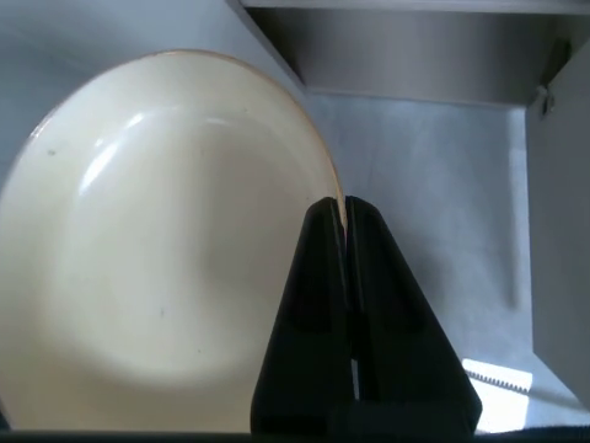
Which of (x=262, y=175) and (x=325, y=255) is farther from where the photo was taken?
(x=262, y=175)

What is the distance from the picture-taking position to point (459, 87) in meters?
0.636

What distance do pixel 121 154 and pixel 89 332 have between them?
0.073 meters

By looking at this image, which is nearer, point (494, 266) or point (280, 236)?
point (280, 236)

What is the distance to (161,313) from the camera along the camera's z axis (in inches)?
6.39

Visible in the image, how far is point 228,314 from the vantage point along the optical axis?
0.512ft

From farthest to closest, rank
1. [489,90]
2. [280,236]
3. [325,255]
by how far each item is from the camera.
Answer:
1. [489,90]
2. [280,236]
3. [325,255]

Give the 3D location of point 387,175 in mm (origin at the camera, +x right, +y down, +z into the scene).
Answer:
(187, -93, 806)

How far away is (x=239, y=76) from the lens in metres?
0.144

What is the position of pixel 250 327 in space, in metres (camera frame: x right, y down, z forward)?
(-0.017, 0.040, 0.152)

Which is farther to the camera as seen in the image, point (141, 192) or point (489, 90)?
point (489, 90)

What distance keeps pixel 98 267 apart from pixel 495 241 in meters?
0.737

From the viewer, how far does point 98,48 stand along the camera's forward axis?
65.0 cm

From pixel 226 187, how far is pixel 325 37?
62.3cm

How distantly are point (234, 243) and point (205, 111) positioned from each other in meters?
0.054

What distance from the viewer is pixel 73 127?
0.159 m

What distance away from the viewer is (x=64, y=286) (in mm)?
164

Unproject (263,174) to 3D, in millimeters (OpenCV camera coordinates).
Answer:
(-12, -18, 154)

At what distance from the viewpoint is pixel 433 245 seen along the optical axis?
77.9 centimetres

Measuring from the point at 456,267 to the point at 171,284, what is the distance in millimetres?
705

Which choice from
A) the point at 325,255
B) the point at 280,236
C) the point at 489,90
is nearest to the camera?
the point at 325,255

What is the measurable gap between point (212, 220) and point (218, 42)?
461 millimetres

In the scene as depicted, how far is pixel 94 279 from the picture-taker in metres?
0.166
